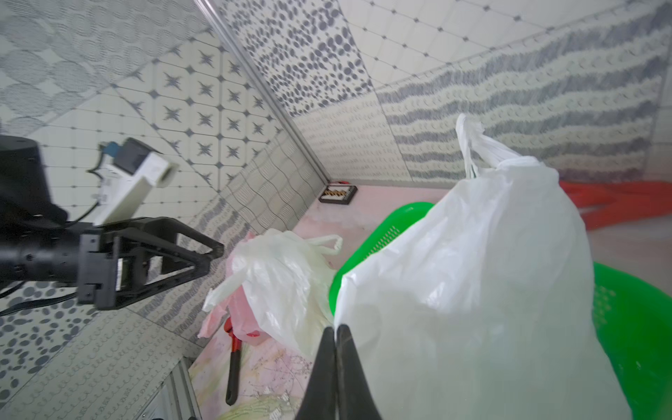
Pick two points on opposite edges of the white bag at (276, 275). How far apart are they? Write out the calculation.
True size: about 18.4 cm
Endpoints: (232, 255), (327, 299)
Apparent size = sqrt((327 - 232)^2 + (299 - 255)^2) = 105 px
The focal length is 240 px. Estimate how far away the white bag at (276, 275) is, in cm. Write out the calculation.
Depth = focal length * true size / apparent size = 240 * 18.4 / 105 = 42.1 cm
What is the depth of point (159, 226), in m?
0.288
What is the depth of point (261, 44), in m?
0.665
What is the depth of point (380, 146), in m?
0.673
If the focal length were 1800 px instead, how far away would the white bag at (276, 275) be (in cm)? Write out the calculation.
Depth = focal length * true size / apparent size = 1800 * 18.4 / 105 = 315.4 cm
